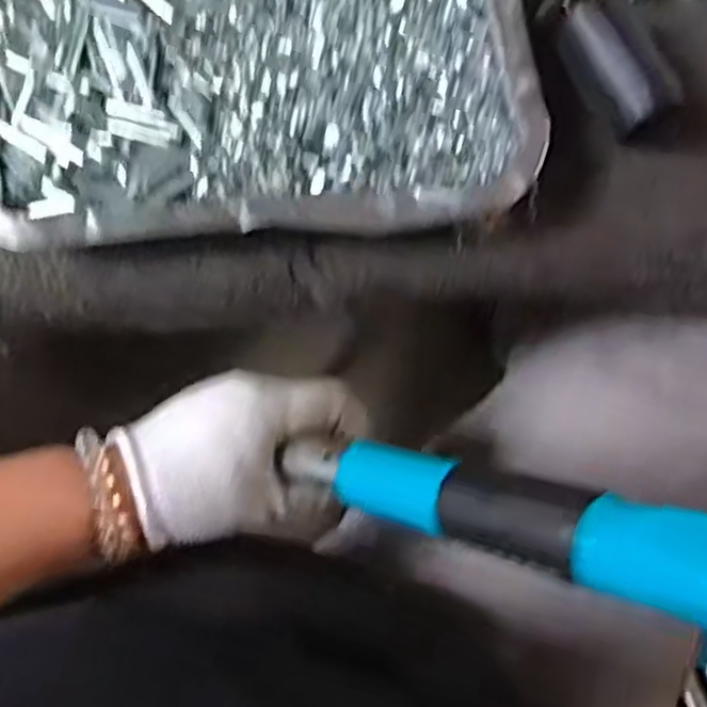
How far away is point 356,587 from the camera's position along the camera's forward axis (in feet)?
1.52

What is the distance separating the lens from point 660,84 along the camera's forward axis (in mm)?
354

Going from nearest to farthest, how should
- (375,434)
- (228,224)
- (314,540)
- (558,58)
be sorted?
(228,224), (558,58), (314,540), (375,434)

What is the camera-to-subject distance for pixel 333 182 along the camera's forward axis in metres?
0.35

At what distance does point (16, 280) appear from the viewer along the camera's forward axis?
338 mm

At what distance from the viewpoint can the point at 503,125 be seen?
350 millimetres

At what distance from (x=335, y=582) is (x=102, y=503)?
16.8 cm

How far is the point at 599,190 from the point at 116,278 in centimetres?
22.2

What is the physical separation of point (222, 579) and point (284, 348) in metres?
0.52

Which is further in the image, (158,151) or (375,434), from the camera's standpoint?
(375,434)

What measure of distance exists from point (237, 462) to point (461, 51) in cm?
21.5

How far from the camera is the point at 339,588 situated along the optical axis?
1.496ft

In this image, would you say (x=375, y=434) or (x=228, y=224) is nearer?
(x=228, y=224)

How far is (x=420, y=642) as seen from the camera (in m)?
0.40

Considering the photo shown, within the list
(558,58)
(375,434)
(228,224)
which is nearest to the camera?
(228,224)

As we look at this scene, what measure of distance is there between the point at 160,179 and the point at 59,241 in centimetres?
5.0

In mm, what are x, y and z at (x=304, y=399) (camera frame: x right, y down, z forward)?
(-24, 22, 380)

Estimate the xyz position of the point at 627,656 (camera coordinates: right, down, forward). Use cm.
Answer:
(14.9, 16.6, 43.3)

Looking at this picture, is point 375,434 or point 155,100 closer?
point 155,100

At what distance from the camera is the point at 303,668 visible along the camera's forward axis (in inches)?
12.30

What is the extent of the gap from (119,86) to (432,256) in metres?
0.16

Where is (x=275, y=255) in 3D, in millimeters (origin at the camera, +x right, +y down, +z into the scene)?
(-35, -43, 347)

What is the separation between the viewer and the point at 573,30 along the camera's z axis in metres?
0.37
